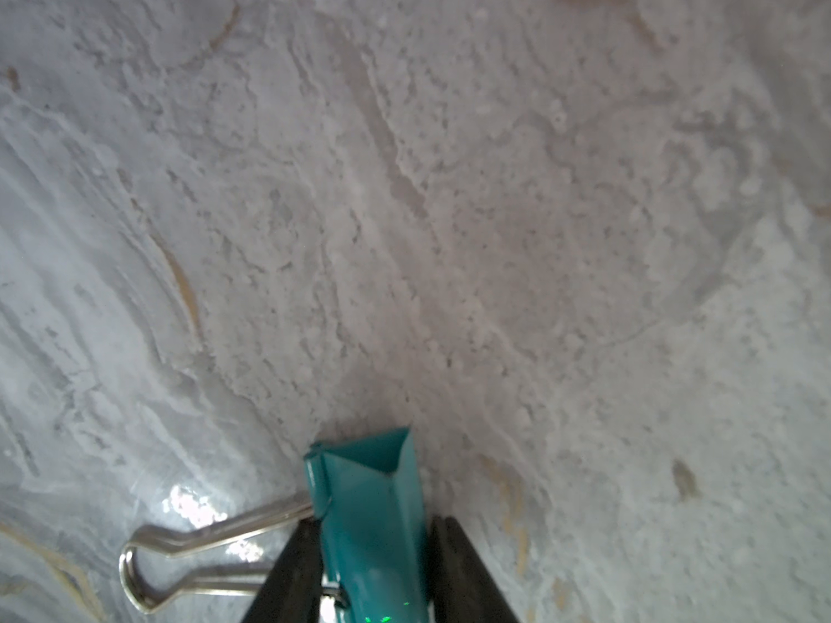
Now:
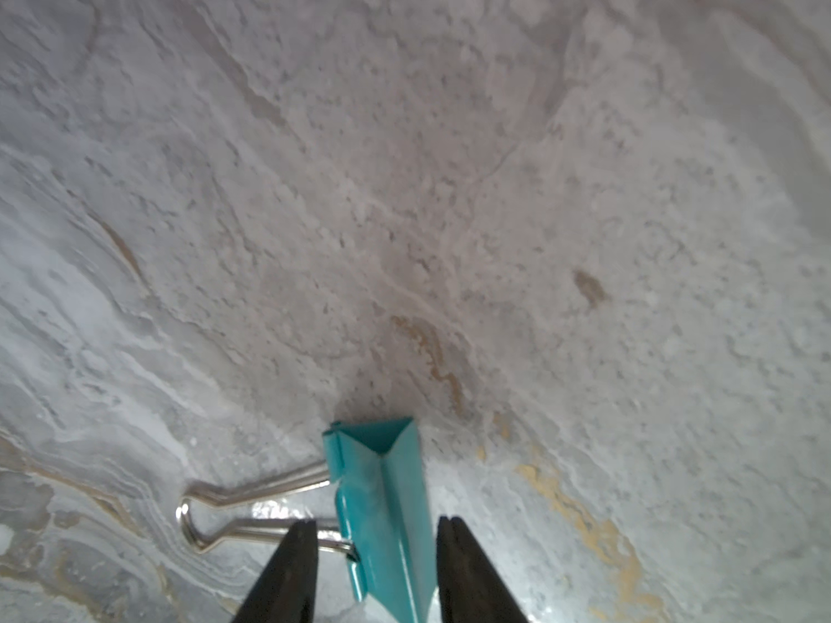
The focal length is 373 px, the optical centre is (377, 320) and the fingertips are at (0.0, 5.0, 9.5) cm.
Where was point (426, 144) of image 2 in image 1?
[569, 290]
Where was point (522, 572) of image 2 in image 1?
out of view
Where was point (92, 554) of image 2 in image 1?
out of view
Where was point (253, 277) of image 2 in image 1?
[336, 369]
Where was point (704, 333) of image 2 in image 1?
[773, 550]
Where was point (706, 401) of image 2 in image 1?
[756, 614]
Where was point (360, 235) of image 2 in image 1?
[472, 360]
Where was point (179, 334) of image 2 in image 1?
[226, 407]
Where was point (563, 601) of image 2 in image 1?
out of view
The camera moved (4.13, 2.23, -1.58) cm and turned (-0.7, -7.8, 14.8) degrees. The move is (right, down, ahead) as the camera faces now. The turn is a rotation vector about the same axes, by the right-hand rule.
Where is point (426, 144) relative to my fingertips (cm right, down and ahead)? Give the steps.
Match in image 1: (569, 290)
Lens distortion: small
Corrected for the turn = (569, 290) rotated by (0.7, 7.8, -14.8) degrees = (622, 224)
Parallax in x = 622 − 426 = 196 px
Pixels from centre = 622 − 377 = 245 px
Depth = (focal length × move right − pixels from centre × move ahead) ÷ parallax = (373 × 4.13 − 245 × (-1.58)) ÷ 196 = (1540.49 − (-387.1)) ÷ 196 = 1927.59 ÷ 196 = 9.8 cm
Right of the camera ≈ 1.3 cm
Down from the camera ≈ -4.4 cm
From the fingertips = (right, down, depth) − fingertips = (1.3, -4.4, 9.8) − (0.0, 5.0, 9.5) = (1.3, -9.4, 0.3) cm
Between the fingers? no
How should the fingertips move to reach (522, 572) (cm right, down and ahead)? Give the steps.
Match in image 1: out of view, so can't triangulate
Depth ≈ 11.4 cm
Right of the camera ≈ 4.5 cm
Down from the camera ≈ 7.2 cm
From the fingertips = (right, down, depth) − fingertips = (4.5, 7.2, 11.4) − (0.0, 5.0, 9.5) = (4.5, 2.2, 1.9) cm
Between the fingers? no
